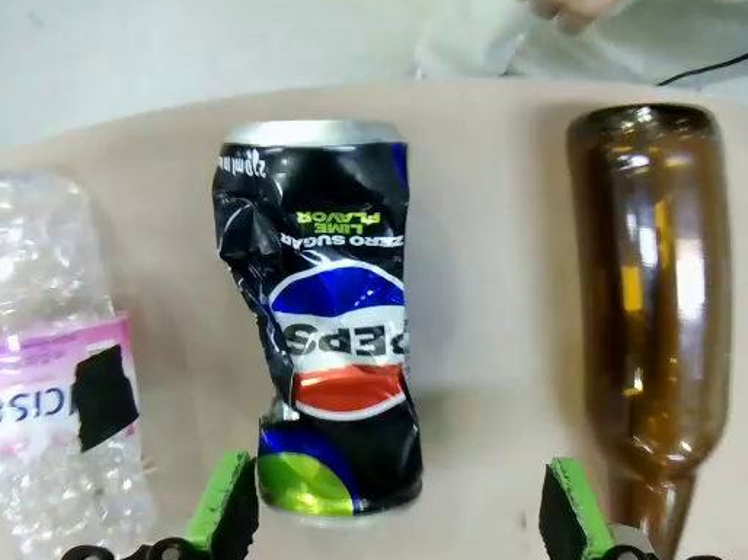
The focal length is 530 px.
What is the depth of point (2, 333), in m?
0.122
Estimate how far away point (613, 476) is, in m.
0.171
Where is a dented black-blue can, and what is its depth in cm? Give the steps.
Location: (328, 365)
Edge pixels: (307, 120), (327, 519)
Apparent span = sqrt((327 - 307)^2 + (519 - 120)^2) = 400 px
Physical span ≈ 10.2 cm
Depth = focal length * physical span / apparent span = 530 * 10.2 / 400 = 13.5 cm
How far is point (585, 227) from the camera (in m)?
0.152
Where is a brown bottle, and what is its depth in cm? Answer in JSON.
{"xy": [648, 293], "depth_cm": 13.8}
